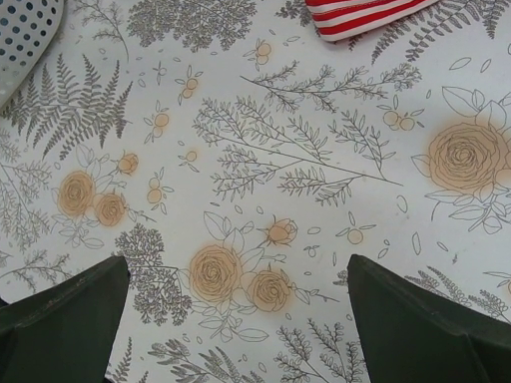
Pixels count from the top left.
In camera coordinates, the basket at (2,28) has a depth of 12.3 in.
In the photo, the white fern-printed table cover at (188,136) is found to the left of the gripper.
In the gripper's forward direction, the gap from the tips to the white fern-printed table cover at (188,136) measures 6.1 in.
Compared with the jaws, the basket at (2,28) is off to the left.
